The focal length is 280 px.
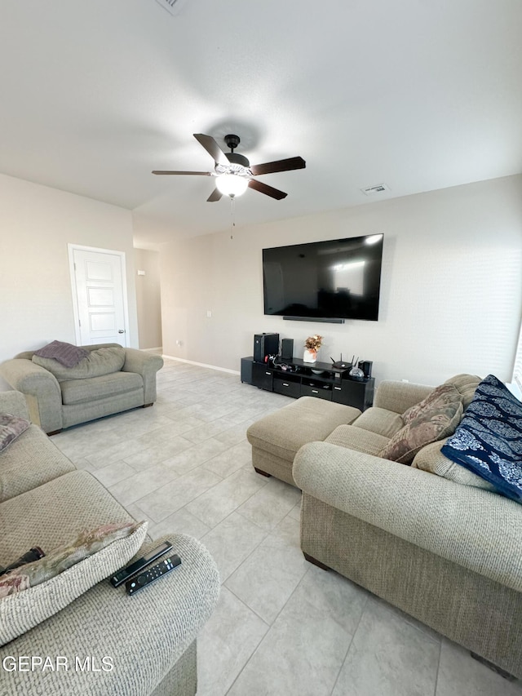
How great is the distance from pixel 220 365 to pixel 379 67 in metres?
4.71

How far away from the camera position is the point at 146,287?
273 inches

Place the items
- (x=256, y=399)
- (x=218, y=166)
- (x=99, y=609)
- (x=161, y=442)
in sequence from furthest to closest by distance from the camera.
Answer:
(x=256, y=399), (x=161, y=442), (x=218, y=166), (x=99, y=609)

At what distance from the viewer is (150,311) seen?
7.09 meters

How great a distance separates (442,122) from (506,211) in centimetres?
144

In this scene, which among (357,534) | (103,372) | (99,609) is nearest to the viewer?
(99,609)

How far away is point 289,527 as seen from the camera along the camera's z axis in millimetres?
1730

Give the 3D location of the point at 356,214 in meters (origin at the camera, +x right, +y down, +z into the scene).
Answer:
(1.26, -1.78, 3.76)

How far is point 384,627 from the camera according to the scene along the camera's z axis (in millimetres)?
1219

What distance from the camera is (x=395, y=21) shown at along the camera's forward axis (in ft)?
4.42

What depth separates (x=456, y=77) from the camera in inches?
65.4

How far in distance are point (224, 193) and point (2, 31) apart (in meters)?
1.40

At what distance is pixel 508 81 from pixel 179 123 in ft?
6.92

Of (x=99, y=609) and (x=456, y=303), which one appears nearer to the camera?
(x=99, y=609)

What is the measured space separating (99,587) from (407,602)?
1206 mm

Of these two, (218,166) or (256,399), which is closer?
(218,166)

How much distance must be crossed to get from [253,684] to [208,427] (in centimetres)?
213

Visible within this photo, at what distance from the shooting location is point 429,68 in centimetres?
160

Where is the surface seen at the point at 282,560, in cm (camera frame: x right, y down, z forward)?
(12, 114, 152)

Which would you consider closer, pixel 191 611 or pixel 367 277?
pixel 191 611

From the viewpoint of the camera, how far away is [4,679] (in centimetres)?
50

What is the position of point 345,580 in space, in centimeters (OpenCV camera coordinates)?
(43, 117, 143)

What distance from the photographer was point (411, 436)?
4.63 feet
